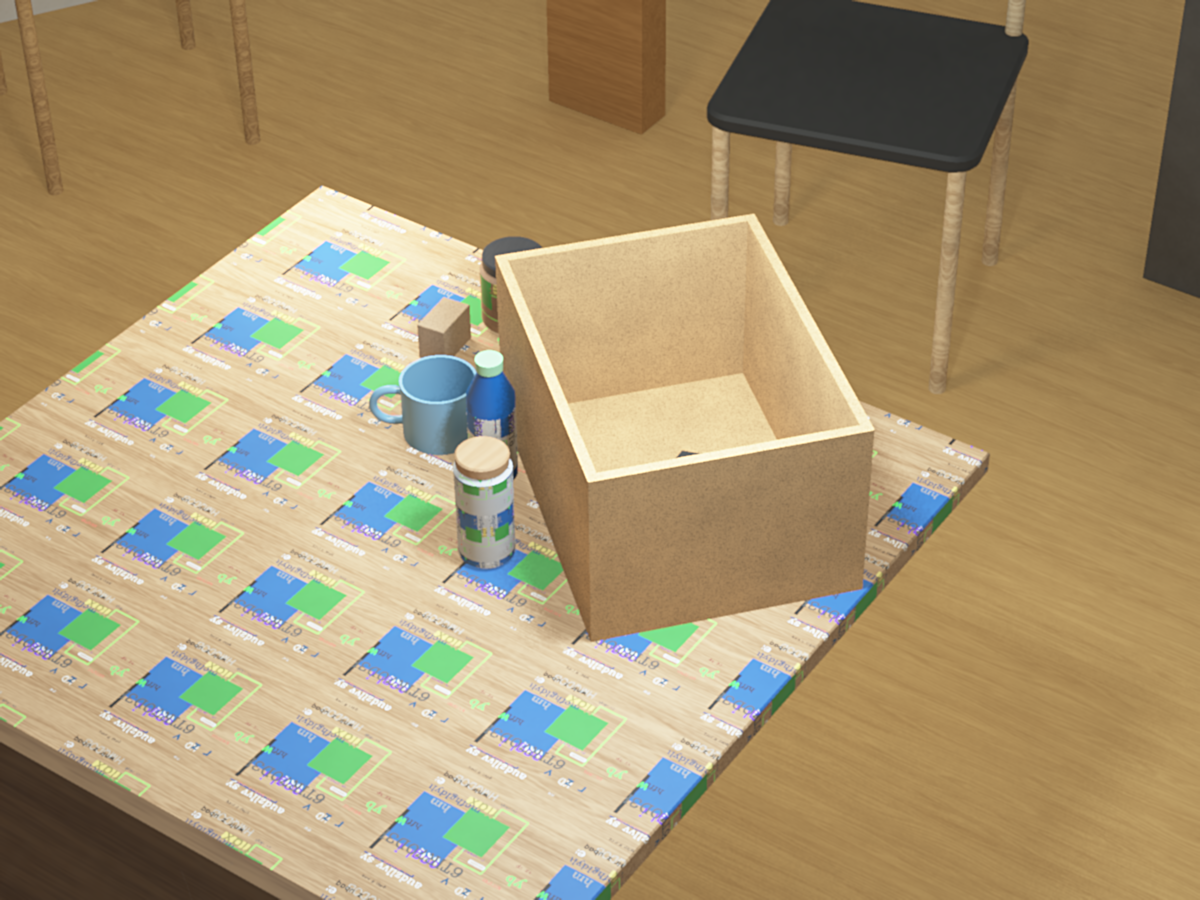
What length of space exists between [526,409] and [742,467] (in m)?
0.329

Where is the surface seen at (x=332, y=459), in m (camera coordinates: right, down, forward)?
(-0.304, 0.011, 2.928)

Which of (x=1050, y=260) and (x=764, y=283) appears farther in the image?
(x=1050, y=260)

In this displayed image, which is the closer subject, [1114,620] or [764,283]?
[764,283]

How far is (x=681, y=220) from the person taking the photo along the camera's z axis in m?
4.616

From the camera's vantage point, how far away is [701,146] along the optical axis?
4.801 meters

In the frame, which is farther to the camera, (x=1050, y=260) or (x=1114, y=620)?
(x=1050, y=260)

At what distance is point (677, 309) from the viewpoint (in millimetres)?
2952

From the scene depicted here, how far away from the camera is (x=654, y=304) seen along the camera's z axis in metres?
2.938

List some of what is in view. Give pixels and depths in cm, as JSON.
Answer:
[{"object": "bottle", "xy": [492, 404], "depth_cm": 281.5}, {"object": "mug", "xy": [430, 403], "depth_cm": 288.4}]

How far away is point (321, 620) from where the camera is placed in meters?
2.724

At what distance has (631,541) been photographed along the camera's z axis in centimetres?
261.9

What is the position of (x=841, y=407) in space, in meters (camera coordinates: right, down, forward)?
(0.250, -0.044, 2.671)

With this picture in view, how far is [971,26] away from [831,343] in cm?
57.0

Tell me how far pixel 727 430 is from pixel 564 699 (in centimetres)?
46.5

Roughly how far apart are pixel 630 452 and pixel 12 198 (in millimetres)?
2130

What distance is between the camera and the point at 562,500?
2.711 metres

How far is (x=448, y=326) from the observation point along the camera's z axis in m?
3.035
